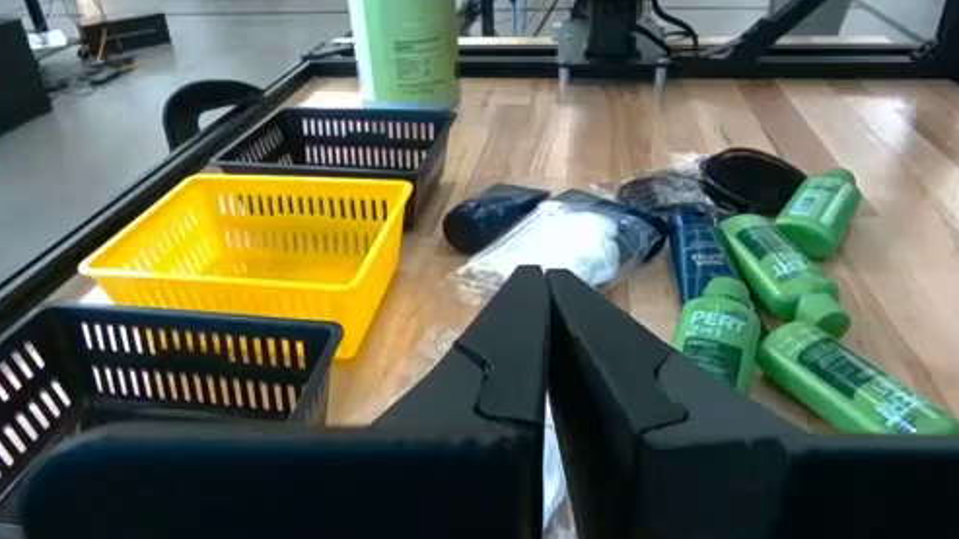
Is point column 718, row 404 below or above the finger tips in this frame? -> Below
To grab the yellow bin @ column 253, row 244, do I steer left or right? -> left
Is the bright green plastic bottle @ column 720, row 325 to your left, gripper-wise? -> No
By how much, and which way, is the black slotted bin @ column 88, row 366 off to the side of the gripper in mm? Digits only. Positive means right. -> -206
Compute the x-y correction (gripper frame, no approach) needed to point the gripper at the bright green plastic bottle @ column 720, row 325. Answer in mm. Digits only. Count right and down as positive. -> 103, 106
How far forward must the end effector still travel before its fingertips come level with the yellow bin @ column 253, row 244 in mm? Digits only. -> 288
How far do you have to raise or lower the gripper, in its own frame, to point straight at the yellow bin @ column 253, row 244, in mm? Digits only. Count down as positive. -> 117
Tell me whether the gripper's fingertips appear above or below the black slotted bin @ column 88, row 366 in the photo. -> Above
